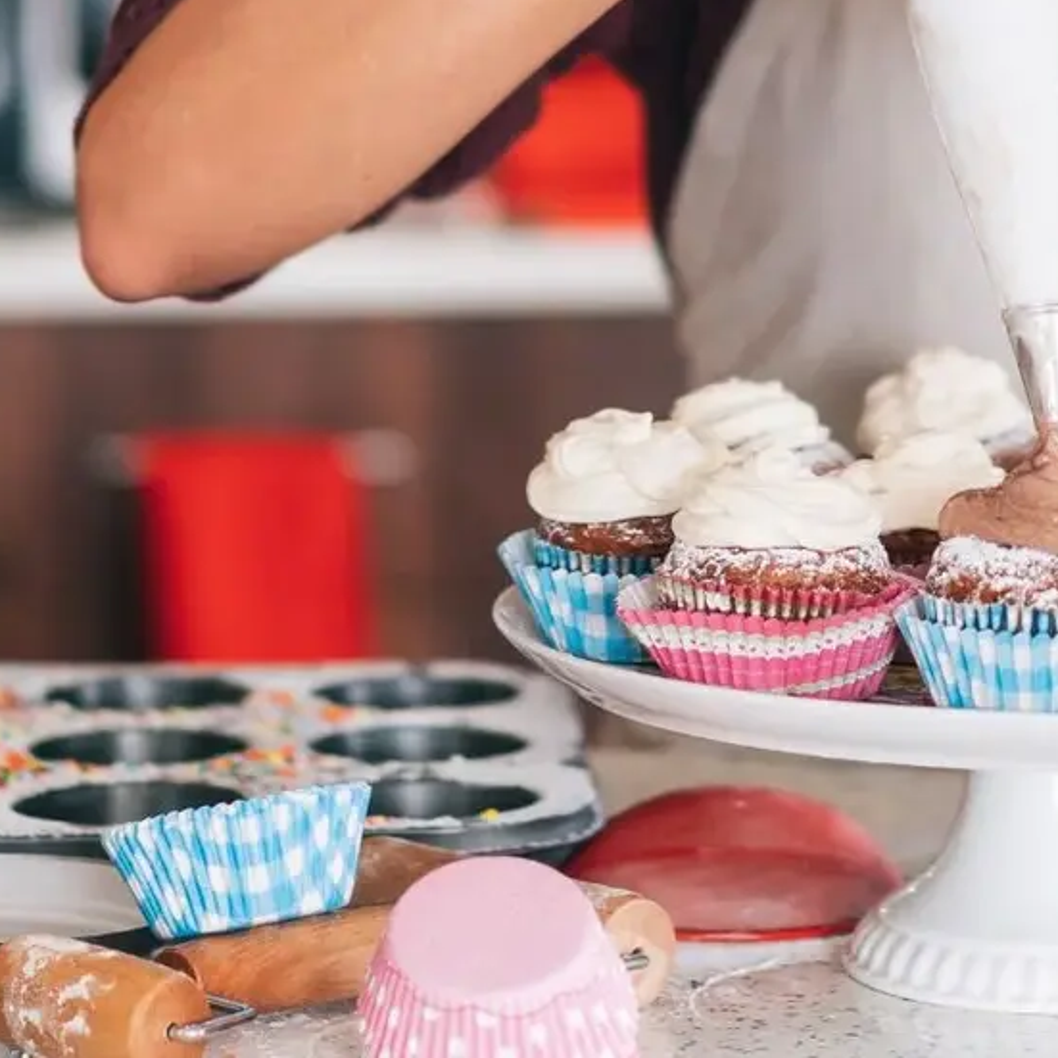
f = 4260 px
What is the depth value of the cupcake near [1045, 598]?
Answer: Around 106.6 centimetres
Can you tell if the blue gingham cupcake liner near [1045, 655] is closer to the camera than point [346, 83]? (Y/N)
Answer: Y
How far back from the lens is the rolling pin near [356, 941]?
Answer: Around 104.2 centimetres
Estimate the camera's range to the white cake stand.
Answer: Around 110.9 centimetres
How far from the camera would you say the white piping bag is?
Answer: Around 108.2 centimetres
Of point [855, 669] and point [857, 106], which sits deeper in the scene?
Answer: Point [857, 106]
Can you tell how far point [534, 830] is from the camera?
Answer: Around 113.6 centimetres
